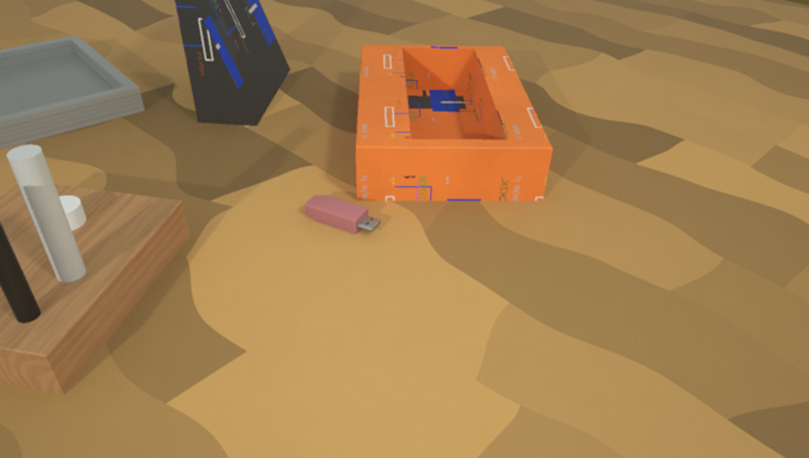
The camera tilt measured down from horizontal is 36 deg.
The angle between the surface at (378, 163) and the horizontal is 90 deg.
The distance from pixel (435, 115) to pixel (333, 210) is 11.7 cm.
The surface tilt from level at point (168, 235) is 90 deg.
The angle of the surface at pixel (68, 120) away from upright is 0 deg.
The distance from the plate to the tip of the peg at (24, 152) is 4.7 cm.
